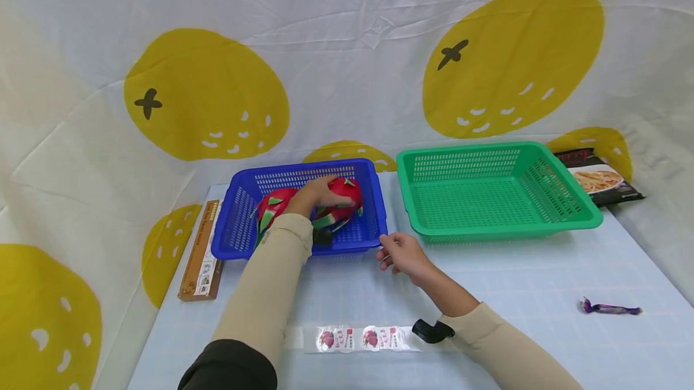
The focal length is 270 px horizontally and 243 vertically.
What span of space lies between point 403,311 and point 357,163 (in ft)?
1.231

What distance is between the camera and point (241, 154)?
0.712 m

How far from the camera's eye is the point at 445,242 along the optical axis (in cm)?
60.9

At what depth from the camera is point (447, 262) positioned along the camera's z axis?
58.2 cm

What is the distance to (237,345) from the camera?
26.3 cm

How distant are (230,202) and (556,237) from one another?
2.371 feet

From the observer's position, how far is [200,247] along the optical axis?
608 millimetres

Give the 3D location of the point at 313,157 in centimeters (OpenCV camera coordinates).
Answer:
(-9.2, -11.3, 73.0)

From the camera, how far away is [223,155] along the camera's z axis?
711 mm

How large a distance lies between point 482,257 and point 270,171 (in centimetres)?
54.0

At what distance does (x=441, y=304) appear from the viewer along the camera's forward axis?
0.407 m

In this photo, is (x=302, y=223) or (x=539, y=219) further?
(x=539, y=219)

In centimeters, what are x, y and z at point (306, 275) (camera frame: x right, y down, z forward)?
(-8.7, 19.4, 57.7)

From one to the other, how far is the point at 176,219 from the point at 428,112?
65.8 cm

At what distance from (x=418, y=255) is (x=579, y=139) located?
0.584 metres

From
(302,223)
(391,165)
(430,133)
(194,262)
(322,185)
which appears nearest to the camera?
(302,223)

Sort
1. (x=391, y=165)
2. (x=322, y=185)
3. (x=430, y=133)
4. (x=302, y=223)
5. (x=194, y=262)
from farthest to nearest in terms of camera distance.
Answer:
(x=391, y=165), (x=430, y=133), (x=194, y=262), (x=322, y=185), (x=302, y=223)

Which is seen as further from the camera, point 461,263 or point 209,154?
point 209,154

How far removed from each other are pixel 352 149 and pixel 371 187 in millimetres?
158

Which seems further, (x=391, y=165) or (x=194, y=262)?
(x=391, y=165)

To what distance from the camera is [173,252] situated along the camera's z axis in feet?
2.021

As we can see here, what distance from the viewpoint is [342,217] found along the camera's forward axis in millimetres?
586

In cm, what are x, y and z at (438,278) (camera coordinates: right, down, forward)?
(13.8, 14.0, 40.8)
